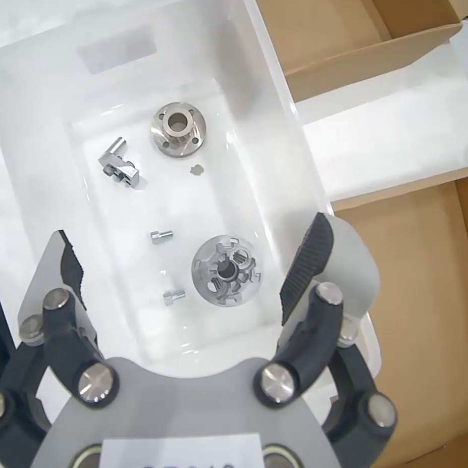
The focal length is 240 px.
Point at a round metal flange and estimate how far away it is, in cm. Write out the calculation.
Pixel: (177, 125)
Endpoints: (151, 129), (205, 129)
Apparent span = 205 - 151 = 54 px
Real span ≈ 5.7 cm
Distance from the camera = focal length × real span / apparent span = 240 × 5.7 / 54 = 25.3 cm
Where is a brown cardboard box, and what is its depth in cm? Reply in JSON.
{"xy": [350, 10], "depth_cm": 27.0}
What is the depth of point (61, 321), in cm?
7.3
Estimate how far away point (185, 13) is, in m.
0.182
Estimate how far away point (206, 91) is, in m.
0.256
